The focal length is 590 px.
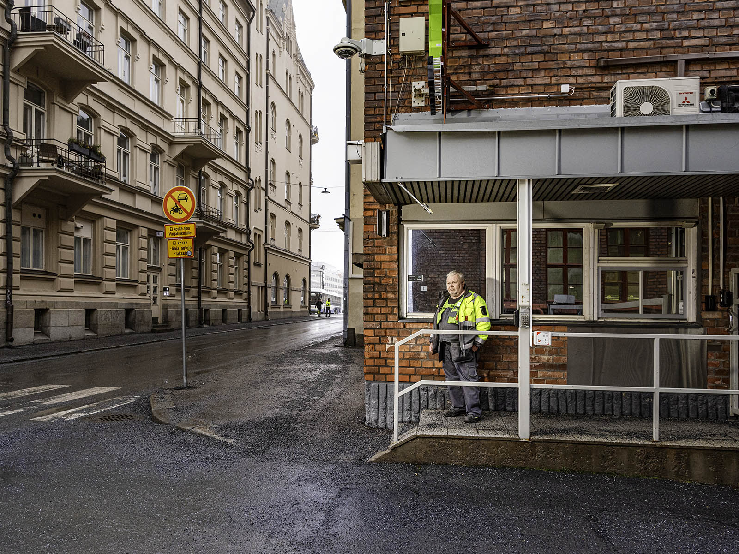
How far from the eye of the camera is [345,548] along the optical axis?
3666 millimetres

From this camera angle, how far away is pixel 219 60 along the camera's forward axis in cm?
3325

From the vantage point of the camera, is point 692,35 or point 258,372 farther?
point 258,372

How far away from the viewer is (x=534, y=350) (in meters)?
6.76

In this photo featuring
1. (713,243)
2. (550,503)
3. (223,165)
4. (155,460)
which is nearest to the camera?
(550,503)

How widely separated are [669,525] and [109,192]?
1914 cm

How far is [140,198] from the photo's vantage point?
24.3 meters

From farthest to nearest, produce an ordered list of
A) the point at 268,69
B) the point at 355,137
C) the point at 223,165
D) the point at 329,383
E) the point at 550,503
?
the point at 268,69 → the point at 223,165 → the point at 355,137 → the point at 329,383 → the point at 550,503

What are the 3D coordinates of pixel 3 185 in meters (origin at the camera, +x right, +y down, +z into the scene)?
(-10.30, -2.59, 16.44)

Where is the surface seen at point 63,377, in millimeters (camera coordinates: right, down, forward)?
(-5764, 1884, 10990)

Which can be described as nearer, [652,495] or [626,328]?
[652,495]

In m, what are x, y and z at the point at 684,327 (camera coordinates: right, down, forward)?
(3.54, 0.57, 6.68)

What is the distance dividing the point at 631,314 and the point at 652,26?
3306mm

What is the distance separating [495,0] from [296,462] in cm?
562

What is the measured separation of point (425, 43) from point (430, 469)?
475 cm

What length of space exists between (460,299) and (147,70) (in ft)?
75.1

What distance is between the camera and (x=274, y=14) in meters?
44.1

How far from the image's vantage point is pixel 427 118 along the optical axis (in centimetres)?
693

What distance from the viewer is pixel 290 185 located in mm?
48998

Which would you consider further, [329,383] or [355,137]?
[355,137]

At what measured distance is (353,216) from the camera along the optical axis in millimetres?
19088

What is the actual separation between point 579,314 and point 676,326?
3.45ft

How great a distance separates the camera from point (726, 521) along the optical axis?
13.9 ft
